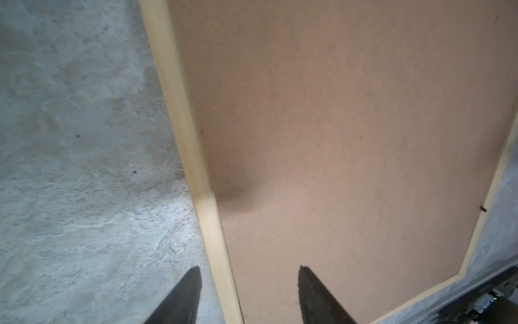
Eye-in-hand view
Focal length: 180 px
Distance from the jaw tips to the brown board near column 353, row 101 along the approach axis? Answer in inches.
I'd say 3.0 in.
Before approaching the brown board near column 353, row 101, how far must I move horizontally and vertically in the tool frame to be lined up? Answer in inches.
The gripper should go 3.0 in to the right and 2.8 in up.
